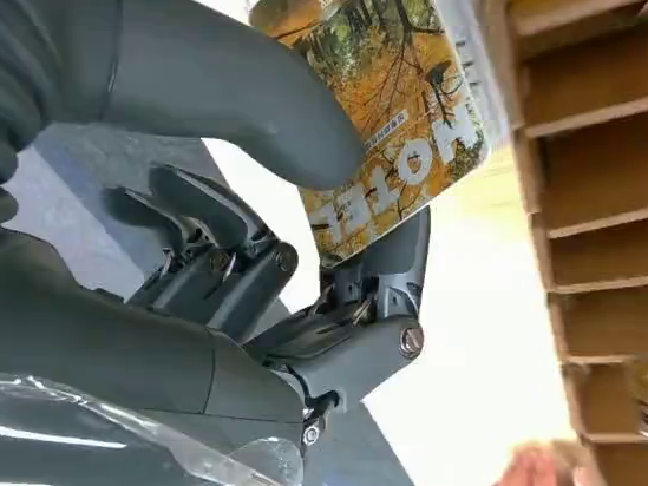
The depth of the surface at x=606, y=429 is 6.2 inches.
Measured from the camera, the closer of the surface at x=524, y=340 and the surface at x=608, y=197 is the surface at x=608, y=197.
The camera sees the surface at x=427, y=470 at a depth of 17.7 inches.
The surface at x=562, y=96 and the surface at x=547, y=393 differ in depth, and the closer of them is the surface at x=562, y=96.
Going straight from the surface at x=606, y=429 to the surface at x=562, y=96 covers 4.2 inches.
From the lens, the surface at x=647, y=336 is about 5.8 inches away.
